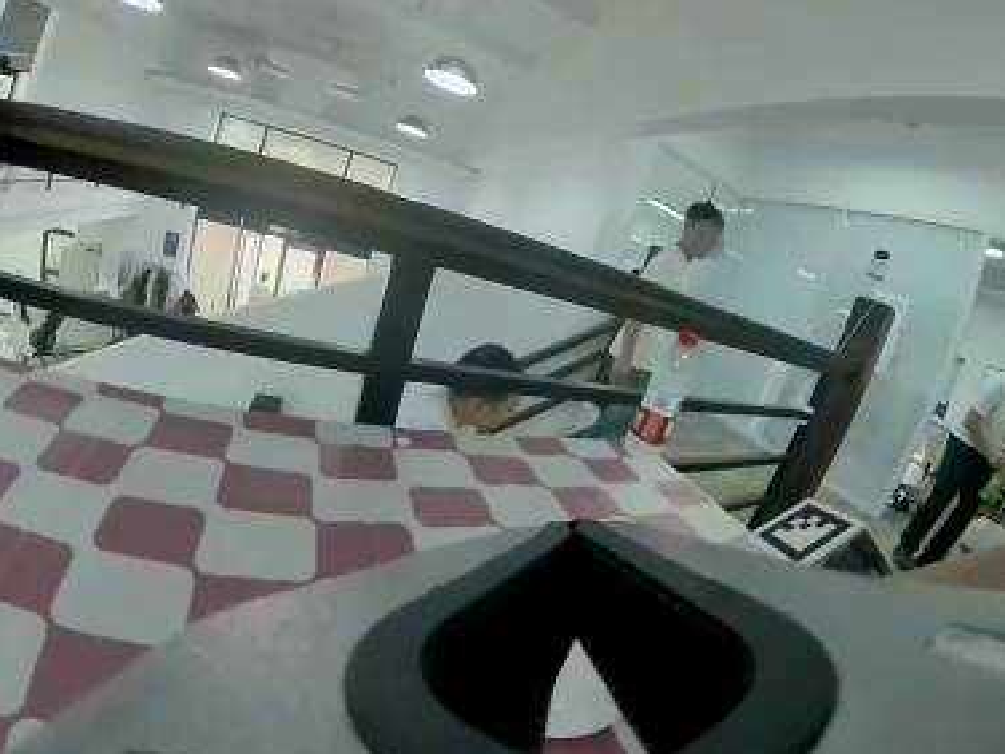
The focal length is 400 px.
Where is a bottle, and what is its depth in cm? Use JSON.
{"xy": [672, 378], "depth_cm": 67.0}
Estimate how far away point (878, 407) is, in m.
2.92
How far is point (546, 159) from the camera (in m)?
4.51
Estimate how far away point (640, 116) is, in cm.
286.9
